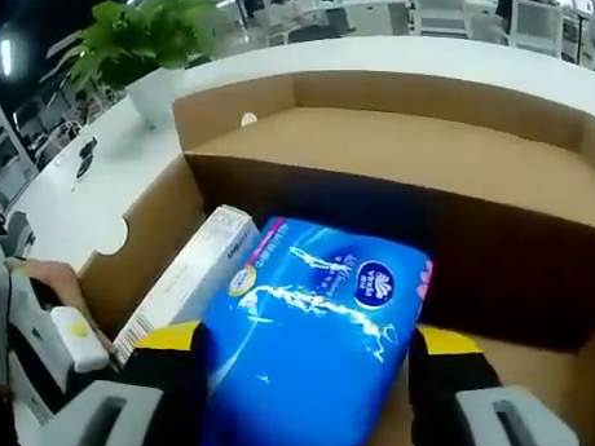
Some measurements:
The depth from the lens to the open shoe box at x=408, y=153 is 5 in.
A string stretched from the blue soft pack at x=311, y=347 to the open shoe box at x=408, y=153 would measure 4 in.
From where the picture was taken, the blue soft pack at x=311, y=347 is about 4 in away.
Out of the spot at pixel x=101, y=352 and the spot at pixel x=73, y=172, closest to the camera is the spot at pixel x=101, y=352.
